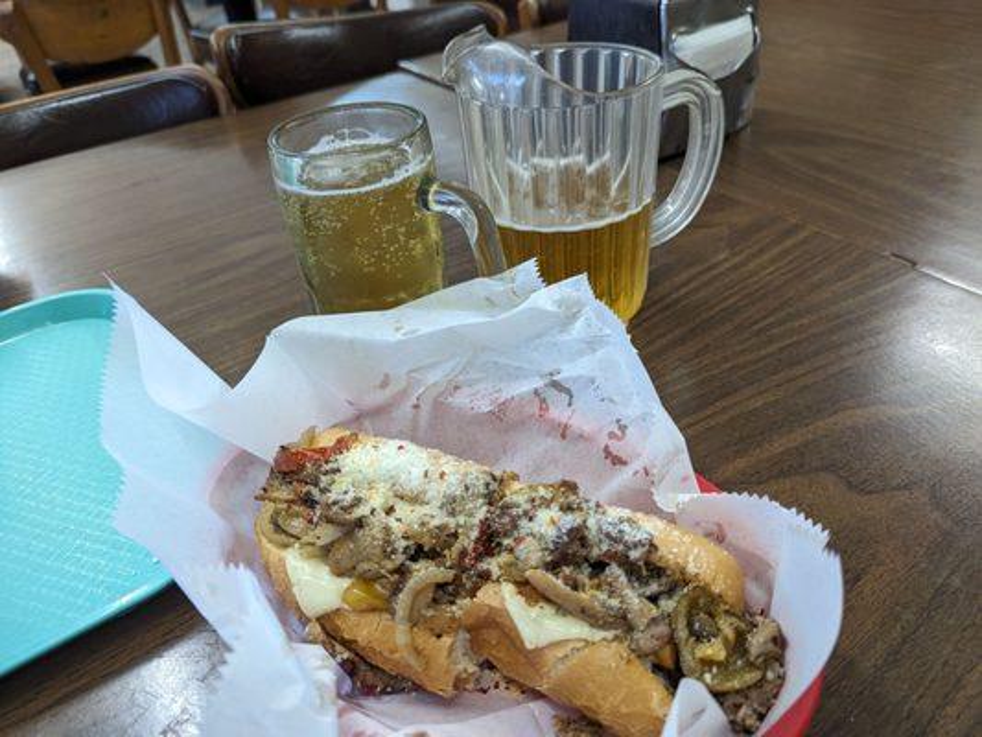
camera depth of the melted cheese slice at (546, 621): 494 mm
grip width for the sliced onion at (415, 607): 12 mm
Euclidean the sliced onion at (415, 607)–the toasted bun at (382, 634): 19 mm
